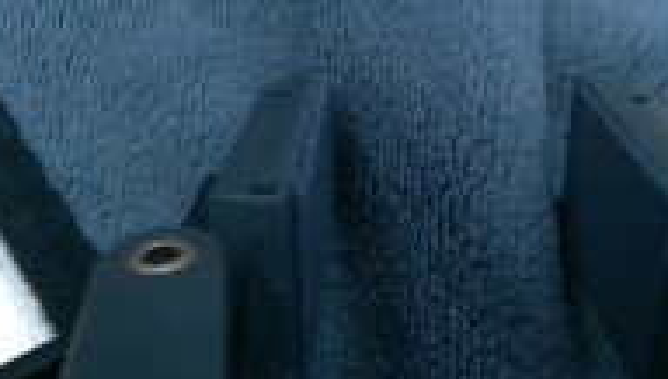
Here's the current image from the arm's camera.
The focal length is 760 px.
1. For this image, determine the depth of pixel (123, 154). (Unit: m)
Its depth is about 0.103m.
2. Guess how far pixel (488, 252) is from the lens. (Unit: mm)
About 91mm.
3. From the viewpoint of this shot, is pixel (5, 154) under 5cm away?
no
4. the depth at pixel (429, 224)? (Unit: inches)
Looks like 3.7in.
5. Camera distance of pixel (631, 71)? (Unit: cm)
I'd estimate 10.5cm.
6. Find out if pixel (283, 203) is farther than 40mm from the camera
yes
